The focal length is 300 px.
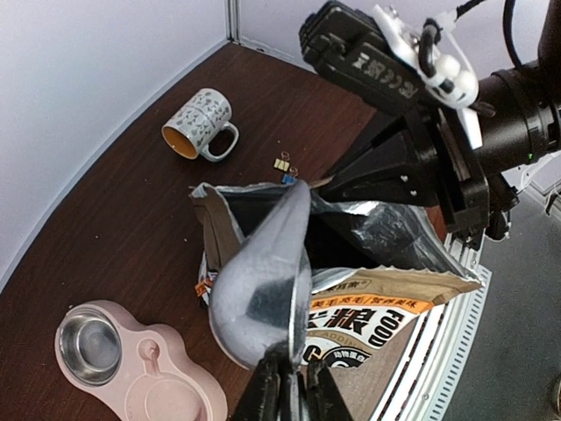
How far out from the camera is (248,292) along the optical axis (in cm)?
10.5

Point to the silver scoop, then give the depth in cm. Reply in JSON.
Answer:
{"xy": [259, 298], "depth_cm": 10.3}

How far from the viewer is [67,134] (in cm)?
45.6

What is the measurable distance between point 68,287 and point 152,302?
6.92 inches

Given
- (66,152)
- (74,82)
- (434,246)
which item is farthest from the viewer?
(66,152)

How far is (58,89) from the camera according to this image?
0.384 meters

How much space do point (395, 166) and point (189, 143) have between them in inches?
19.09

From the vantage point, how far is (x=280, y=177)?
547 millimetres

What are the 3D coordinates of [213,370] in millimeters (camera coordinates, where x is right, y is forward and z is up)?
(-114, 401, -230)

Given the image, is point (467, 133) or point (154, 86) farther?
point (154, 86)

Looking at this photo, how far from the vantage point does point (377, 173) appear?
160 millimetres

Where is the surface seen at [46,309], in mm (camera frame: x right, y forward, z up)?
(-446, 400, -165)

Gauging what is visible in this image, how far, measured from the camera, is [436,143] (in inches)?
5.55

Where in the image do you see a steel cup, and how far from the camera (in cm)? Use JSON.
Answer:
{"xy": [89, 343], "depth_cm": 38.3}

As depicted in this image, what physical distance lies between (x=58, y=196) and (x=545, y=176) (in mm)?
1162

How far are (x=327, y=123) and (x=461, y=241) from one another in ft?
1.231

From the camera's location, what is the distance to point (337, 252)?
0.721 feet

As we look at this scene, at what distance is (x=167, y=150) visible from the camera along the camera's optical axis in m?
0.553

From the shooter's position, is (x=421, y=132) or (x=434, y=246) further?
(x=434, y=246)
